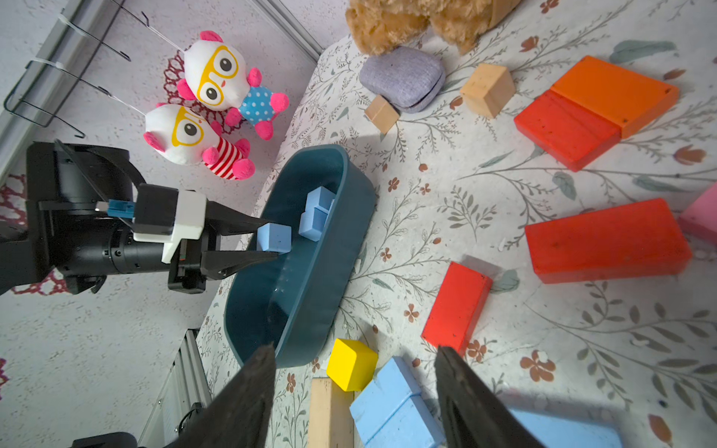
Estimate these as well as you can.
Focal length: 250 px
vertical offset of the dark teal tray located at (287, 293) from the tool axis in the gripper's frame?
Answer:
down: 16.5 centimeters
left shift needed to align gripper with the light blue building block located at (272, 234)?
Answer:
yes
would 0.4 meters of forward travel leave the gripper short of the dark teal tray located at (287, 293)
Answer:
no
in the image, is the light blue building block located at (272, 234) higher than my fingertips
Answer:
yes
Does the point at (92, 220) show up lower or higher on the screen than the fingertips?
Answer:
higher
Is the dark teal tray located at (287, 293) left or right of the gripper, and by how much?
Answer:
left: 10.2 centimeters
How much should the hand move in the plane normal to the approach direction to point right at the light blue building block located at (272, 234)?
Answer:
left: 9.5 centimeters, down: 5.2 centimeters
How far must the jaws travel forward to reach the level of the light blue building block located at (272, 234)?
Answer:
18.1 centimeters
